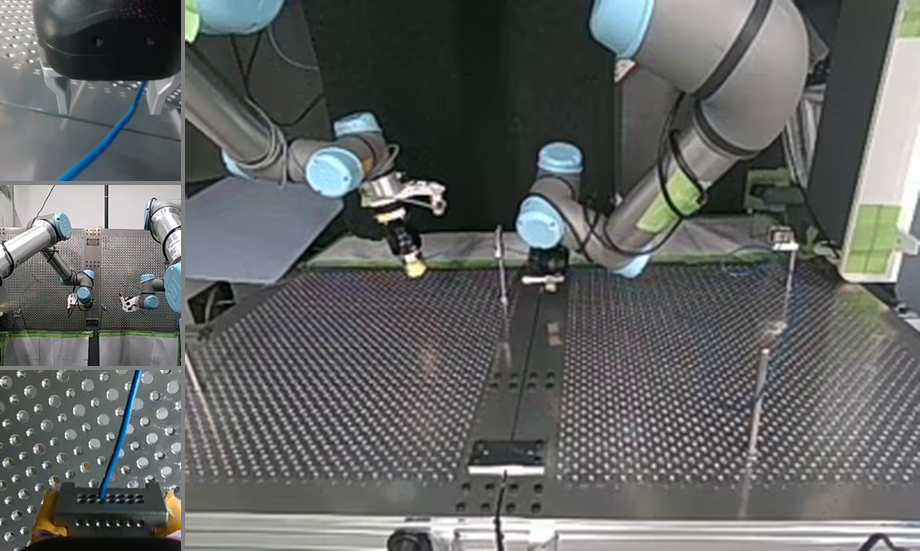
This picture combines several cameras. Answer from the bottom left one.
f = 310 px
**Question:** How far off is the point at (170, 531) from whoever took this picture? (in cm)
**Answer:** 11.8 centimeters

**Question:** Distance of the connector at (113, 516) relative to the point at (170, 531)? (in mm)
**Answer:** 22 millimeters

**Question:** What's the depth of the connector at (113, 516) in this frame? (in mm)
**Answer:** 122 millimeters

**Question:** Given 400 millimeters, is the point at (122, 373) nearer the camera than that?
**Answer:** yes

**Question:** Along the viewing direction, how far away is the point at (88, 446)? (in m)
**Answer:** 0.246 meters

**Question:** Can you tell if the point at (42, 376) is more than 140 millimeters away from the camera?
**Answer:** yes

